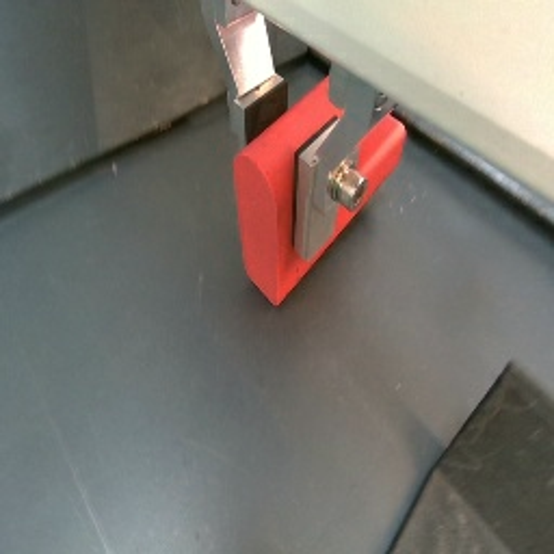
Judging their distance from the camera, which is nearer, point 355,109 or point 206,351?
point 355,109

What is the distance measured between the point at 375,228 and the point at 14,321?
7.36 inches

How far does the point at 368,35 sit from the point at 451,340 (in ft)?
0.43

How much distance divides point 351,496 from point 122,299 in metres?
0.12

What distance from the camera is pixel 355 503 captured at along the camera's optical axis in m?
0.13

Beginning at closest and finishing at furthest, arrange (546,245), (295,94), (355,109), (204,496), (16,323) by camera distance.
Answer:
1. (355,109)
2. (204,496)
3. (16,323)
4. (546,245)
5. (295,94)

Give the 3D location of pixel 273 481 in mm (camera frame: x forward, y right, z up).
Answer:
(127, 1, -58)

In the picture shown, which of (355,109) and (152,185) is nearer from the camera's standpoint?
(355,109)

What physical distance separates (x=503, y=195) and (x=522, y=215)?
0.01 metres

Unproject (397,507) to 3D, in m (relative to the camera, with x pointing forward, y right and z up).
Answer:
(0.127, 0.048, -0.065)

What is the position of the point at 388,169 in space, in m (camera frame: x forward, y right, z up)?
(0.190, 0.067, 0.046)

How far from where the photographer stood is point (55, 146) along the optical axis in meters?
0.18

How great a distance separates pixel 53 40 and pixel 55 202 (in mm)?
65

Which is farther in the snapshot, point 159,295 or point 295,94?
point 295,94

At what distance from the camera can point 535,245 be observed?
0.20 metres

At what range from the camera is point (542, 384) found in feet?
0.52

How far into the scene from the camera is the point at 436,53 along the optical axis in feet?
0.20

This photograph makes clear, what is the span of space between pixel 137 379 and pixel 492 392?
0.14m

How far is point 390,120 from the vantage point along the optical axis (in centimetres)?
18.3

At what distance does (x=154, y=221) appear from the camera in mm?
186

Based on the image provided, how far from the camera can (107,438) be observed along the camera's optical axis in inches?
5.11

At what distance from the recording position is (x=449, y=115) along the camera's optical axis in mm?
62

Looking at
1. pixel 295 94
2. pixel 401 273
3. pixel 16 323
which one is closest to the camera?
pixel 16 323
